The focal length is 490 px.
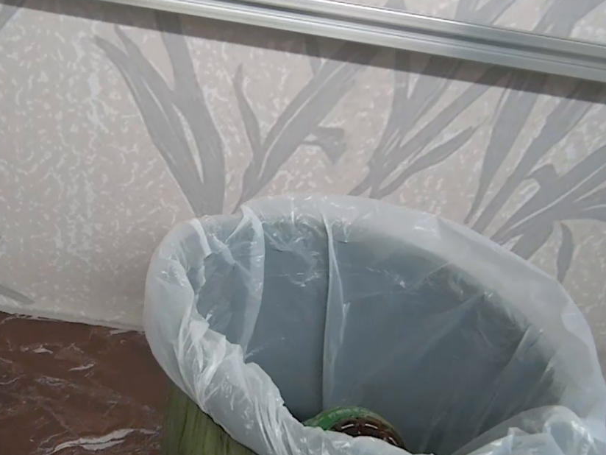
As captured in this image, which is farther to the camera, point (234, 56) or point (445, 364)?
point (234, 56)

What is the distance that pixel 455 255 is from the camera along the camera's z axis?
39.2 centimetres

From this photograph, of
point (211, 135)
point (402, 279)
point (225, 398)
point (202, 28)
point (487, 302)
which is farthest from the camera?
point (211, 135)

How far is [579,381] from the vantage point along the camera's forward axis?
0.30 meters

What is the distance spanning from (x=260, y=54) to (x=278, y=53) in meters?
0.02

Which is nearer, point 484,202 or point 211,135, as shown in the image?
point 211,135

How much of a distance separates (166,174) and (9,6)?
23.5 centimetres

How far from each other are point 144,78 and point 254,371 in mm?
407

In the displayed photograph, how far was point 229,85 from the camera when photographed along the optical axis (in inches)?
22.44

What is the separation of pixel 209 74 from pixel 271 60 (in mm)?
66

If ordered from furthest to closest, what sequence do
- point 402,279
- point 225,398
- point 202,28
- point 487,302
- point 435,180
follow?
point 435,180
point 202,28
point 402,279
point 487,302
point 225,398

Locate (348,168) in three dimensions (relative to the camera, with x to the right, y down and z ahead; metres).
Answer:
(0.045, -0.063, 0.641)

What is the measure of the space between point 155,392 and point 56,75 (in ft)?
1.18

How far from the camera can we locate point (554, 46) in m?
0.59

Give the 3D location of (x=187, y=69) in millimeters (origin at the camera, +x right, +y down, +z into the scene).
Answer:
(-129, -161, 553)

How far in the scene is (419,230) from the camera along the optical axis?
404mm

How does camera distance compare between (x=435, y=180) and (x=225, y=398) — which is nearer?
(x=225, y=398)

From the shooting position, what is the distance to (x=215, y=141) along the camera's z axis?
1.942 feet

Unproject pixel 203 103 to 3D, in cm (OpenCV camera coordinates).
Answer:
(-11.6, -13.0, 57.1)

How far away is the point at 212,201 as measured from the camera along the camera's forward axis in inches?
24.41

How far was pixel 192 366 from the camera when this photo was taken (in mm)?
229

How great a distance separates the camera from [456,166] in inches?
26.24

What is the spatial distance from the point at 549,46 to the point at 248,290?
15.01 inches
